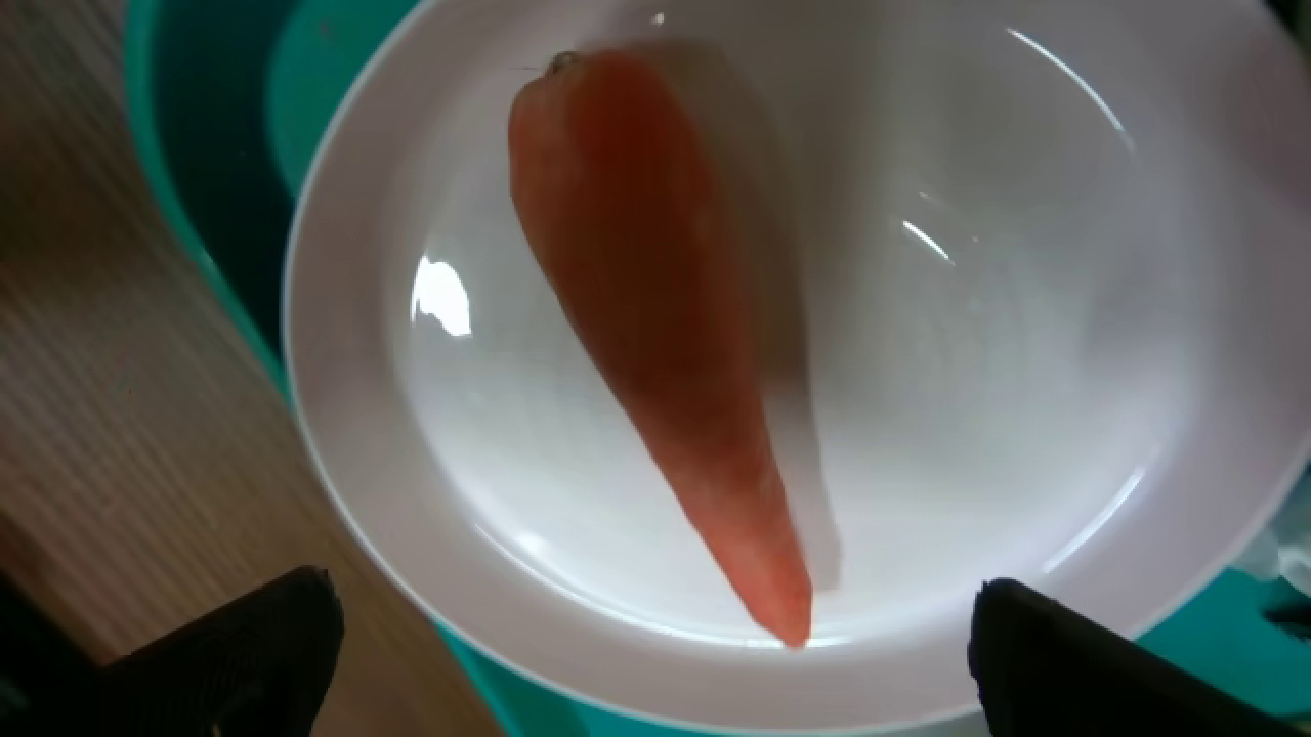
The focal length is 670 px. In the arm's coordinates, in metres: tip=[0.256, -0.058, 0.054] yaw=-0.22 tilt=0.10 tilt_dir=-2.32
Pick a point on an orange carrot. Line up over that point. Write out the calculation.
Orange carrot: pixel (656, 351)
Spot straight below the gripper: (662, 445)
Offset right in the picture ~ -0.002 m
Offset up in the picture ~ 0.022 m
Picture right, in the arm's axes = (cos(yaw), sin(yaw)) = (cos(-0.22), sin(-0.22)) = (0.976, -0.218)
Picture up, in the arm's axes = (-sin(yaw), cos(yaw)) = (0.218, 0.976)
Move = offset right * picture right + offset up * picture up = -0.002 * (0.976, -0.218) + 0.022 * (0.218, 0.976) = (0.003, 0.022) m
Target = tip + move = (0.256, -0.058) + (0.003, 0.022) = (0.259, -0.036) m
Distance to move = sqrt(0.003**2 + 0.022**2) = 0.022 m
Already lined up (within 0.02 m)? 0.022 >= 0.02, so no
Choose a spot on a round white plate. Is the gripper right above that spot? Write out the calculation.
Round white plate: pixel (1025, 326)
Spot straight below the gripper: (662, 445)
Offset right in the picture ~ 0.069 m
Offset up in the picture ~ 0.020 m
Picture right, in the arm's axes = (cos(yaw), sin(yaw)) = (cos(-0.22), sin(-0.22)) = (0.976, -0.218)
Picture up, in the arm's axes = (-sin(yaw), cos(yaw)) = (0.218, 0.976)
Move = offset right * picture right + offset up * picture up = 0.069 * (0.976, -0.218) + 0.020 * (0.218, 0.976) = (0.072, 0.004) m
Target = tip + move = (0.256, -0.058) + (0.072, 0.004) = (0.328, -0.054) m
Distance to move = sqrt(0.072**2 + 0.004**2) = 0.072 m
Lined up (within 0.02 m)? 0.072 >= 0.02, so no
